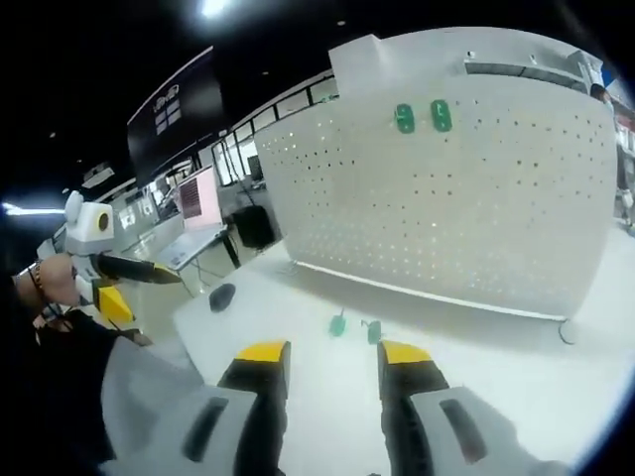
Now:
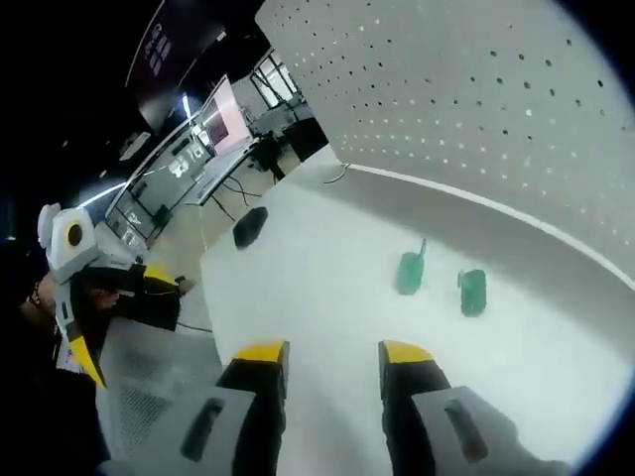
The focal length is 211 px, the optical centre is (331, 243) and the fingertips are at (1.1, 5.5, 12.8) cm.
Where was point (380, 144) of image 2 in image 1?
[323, 246]
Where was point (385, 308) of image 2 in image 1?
[324, 354]
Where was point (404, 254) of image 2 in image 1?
[335, 318]
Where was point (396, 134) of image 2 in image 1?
[337, 238]
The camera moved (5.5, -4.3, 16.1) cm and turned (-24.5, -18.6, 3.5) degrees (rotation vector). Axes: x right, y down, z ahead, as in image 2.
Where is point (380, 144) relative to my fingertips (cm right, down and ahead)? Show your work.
Match in image 1: (323, 246)
Lens distortion: too large to triangulate
Depth: about 27.9 cm
Right of the camera: about 7.2 cm
Down from the camera: about -14.6 cm
From the fingertips = (right, down, depth) - fingertips = (7.2, -14.6, 27.9) - (1.1, 5.5, 12.8) = (6.1, -20.1, 15.1) cm
Is that point where the fingertips would close? no
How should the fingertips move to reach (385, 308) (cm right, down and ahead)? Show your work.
Match in image 1: (324, 354)
Lens distortion: too large to triangulate
Depth: about 19.0 cm
Right of the camera: about 5.2 cm
Down from the camera: about 6.2 cm
From the fingertips = (right, down, depth) - fingertips = (5.2, 6.2, 19.0) - (1.1, 5.5, 12.8) = (4.1, 0.7, 6.2) cm
Is that point where the fingertips would close? no
